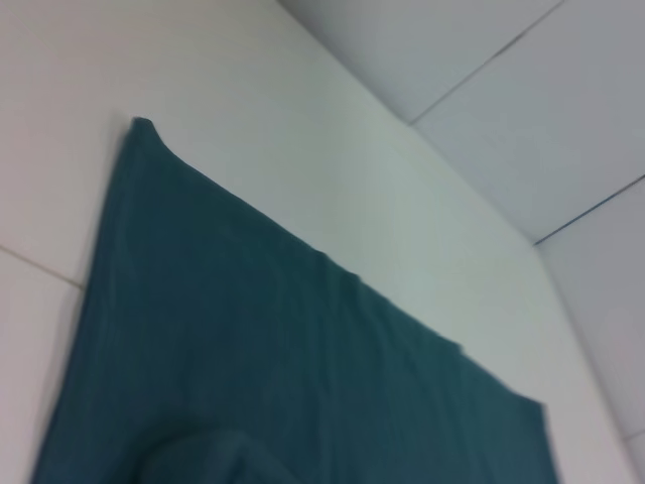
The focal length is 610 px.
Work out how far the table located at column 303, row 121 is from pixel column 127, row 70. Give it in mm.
224 millimeters

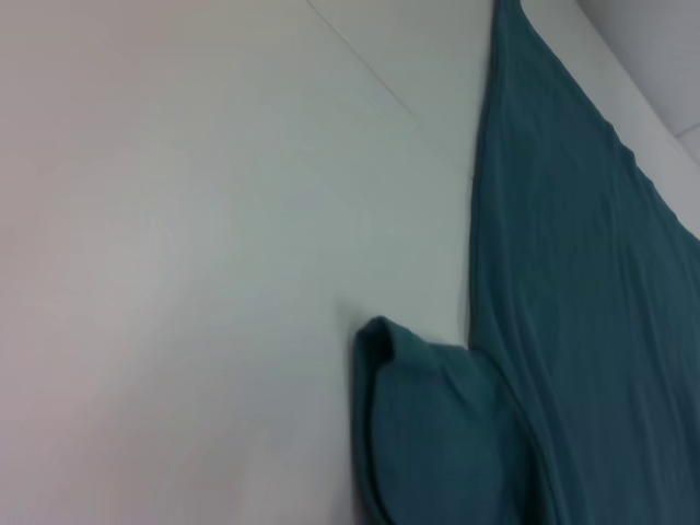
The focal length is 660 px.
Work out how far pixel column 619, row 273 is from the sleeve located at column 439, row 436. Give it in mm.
301 millimeters

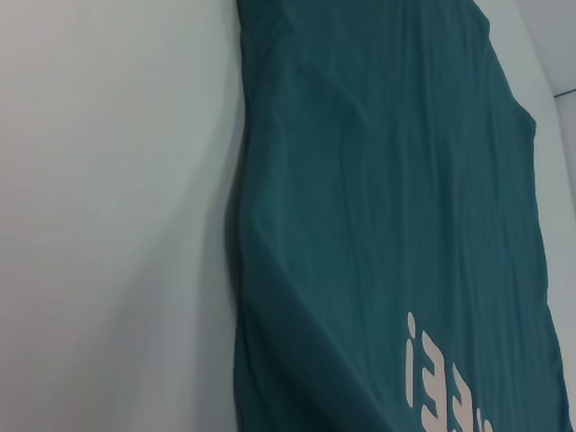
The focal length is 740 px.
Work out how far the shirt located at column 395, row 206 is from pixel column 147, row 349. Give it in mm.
219 millimeters

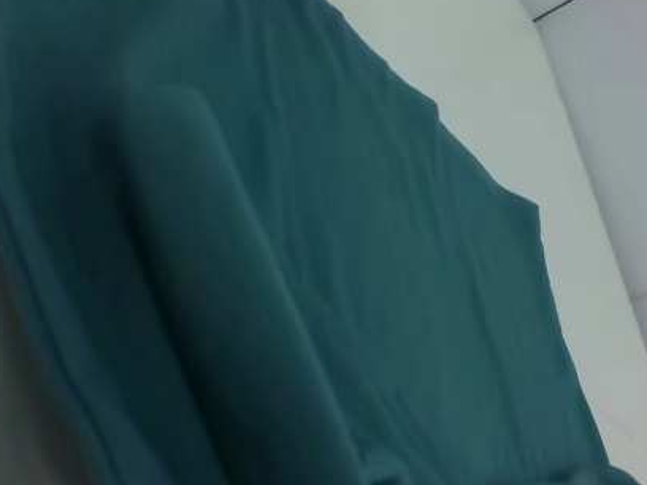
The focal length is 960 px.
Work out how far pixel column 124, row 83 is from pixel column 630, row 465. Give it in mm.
534 millimeters

